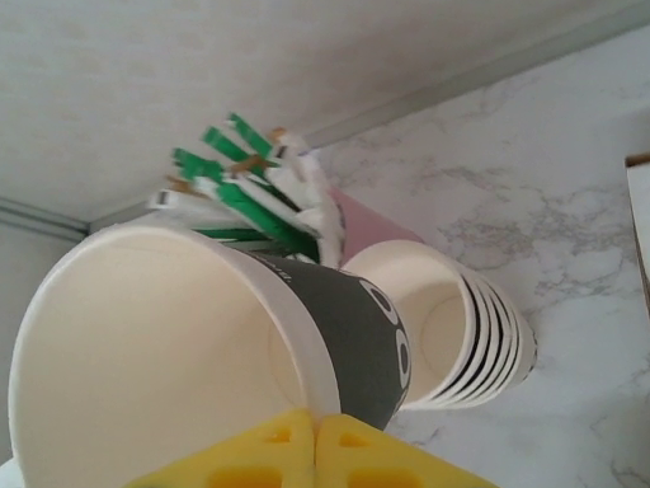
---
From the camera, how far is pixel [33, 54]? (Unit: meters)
About 0.43 meters.
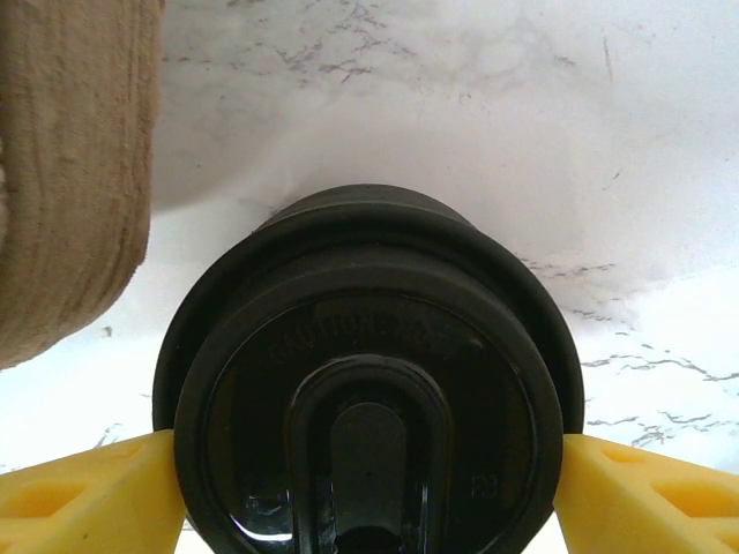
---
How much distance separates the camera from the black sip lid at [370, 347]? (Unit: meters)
About 0.08 meters.
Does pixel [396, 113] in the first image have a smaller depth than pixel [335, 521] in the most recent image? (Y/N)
N.
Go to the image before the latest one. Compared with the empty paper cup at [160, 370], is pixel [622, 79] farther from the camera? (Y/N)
Y.
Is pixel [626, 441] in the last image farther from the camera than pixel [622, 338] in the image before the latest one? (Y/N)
N.
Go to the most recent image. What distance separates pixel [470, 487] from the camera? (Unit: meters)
About 0.08 meters.
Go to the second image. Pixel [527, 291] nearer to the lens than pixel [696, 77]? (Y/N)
Y.
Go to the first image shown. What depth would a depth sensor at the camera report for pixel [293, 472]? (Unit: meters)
About 0.07 meters.
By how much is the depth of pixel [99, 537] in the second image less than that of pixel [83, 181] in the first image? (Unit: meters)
0.63 meters.
